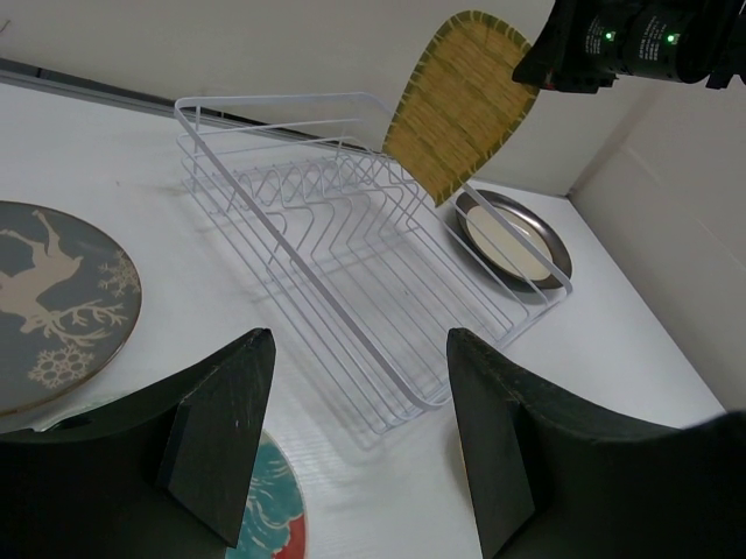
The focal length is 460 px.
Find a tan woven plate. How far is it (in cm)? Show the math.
Position in the image: (461, 105)
Opposite edges: (406, 168), (516, 31)
Apparent size = √((516 − 406)² + (168 − 31)²) = 176 px
Actual size ≈ 20.2 cm
Depth = focal length × actual size / apparent size = 460 × 20.2 / 176 = 52.8 cm
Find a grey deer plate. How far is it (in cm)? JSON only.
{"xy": [53, 304], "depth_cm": 37.9}
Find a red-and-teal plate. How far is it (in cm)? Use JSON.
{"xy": [274, 514], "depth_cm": 34.6}
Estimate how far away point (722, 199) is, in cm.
78.6
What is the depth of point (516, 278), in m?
0.697
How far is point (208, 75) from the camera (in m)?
0.627
